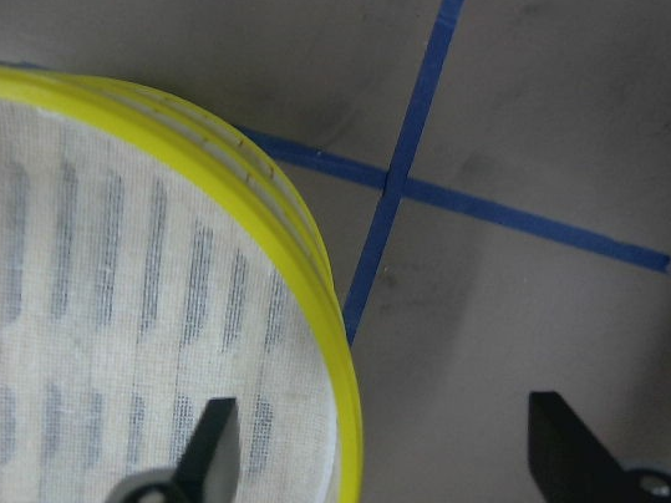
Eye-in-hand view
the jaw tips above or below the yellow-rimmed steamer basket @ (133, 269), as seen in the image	Below.
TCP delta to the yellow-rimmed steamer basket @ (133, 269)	Left 3.0 inches, then up 1.4 inches, then forward 1.1 inches.
